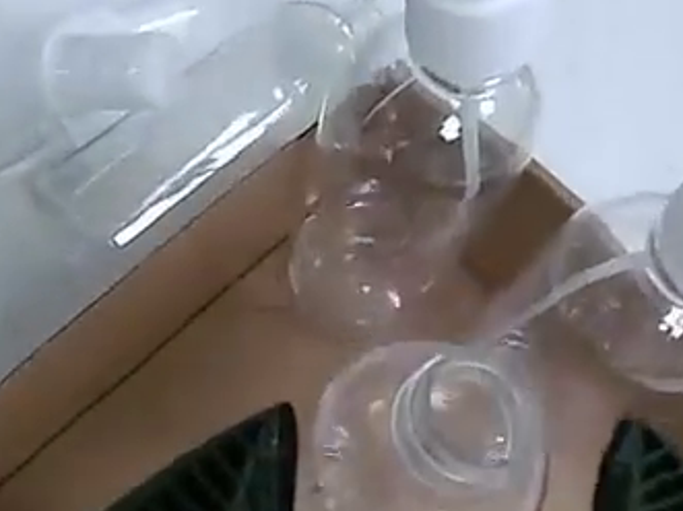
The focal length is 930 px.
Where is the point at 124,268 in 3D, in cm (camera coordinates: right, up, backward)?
(-6.0, -0.4, -26.0)

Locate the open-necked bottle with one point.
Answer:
(426, 468)

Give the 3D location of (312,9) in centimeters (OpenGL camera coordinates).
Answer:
(-0.9, 8.0, -31.0)

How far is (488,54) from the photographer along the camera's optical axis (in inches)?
6.13

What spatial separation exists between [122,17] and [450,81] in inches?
6.50

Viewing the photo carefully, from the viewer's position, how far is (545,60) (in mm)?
315

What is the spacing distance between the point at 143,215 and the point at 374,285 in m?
0.07

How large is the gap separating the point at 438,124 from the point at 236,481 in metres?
0.09

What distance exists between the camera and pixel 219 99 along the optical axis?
289 mm

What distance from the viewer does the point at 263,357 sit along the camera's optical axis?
25.5 cm

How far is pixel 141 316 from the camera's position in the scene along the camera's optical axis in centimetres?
22.6

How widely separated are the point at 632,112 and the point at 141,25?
16.0cm

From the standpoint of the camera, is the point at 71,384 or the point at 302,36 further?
the point at 302,36

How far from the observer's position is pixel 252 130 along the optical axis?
28.7 centimetres

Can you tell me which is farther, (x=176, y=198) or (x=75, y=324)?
(x=176, y=198)

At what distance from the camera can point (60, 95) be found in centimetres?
28.1

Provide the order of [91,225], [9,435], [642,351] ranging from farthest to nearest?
[91,225], [9,435], [642,351]

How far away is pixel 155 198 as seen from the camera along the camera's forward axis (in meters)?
0.27
